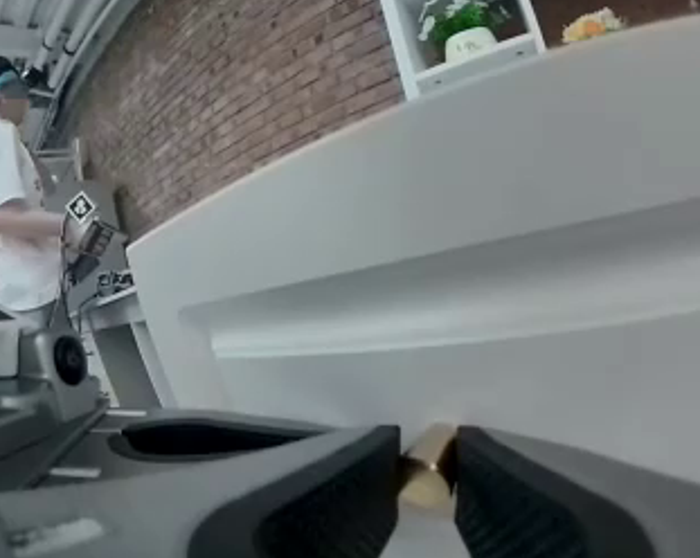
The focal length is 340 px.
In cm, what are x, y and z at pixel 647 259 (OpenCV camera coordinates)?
(8.1, -0.4, 7.1)

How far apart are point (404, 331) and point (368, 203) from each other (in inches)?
1.75

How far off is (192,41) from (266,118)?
2.336 ft

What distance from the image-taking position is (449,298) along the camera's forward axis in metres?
0.104

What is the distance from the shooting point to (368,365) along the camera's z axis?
0.400 feet

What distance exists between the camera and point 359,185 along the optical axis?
10.8 cm

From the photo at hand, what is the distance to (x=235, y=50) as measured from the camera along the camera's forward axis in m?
1.301

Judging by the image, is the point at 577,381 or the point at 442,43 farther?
the point at 442,43

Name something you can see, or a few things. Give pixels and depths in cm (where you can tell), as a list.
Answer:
- small brass knob (426, 464): 9.5 cm
- person (10, 187)

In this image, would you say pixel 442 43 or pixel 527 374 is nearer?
pixel 527 374

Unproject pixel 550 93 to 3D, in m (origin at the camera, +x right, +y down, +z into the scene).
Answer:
(0.051, -0.050, 0.072)

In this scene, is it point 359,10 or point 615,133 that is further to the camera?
point 359,10

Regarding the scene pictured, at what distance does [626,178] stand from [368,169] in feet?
0.250

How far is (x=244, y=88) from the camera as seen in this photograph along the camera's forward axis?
1313 mm

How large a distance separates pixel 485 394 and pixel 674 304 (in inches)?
2.54

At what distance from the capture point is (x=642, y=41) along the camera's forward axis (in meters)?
0.055

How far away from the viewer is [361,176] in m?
0.107

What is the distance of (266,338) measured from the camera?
0.485ft
